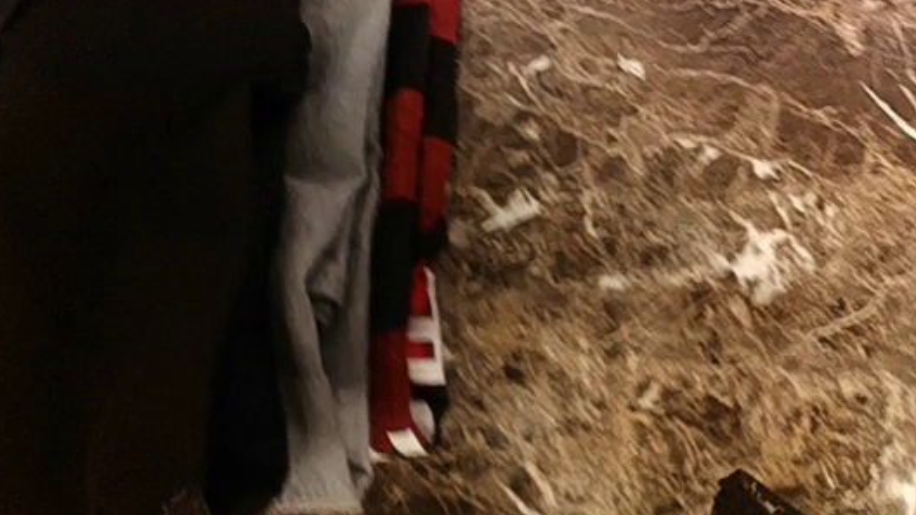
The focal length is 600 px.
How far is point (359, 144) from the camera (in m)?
0.17
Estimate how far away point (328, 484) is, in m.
0.14
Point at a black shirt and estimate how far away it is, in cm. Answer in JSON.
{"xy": [85, 170], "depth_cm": 14.0}
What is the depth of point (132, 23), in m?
0.15
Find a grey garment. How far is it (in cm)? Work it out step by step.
Position in the image: (335, 134)
Endpoints: (284, 184), (376, 189)
Apparent span = sqrt((376 - 284)^2 + (189 - 184)^2) = 92 px
True span ≈ 2.7 cm
Depth = focal length * true span / apparent span = 600 * 2.7 / 92 = 17.6 cm
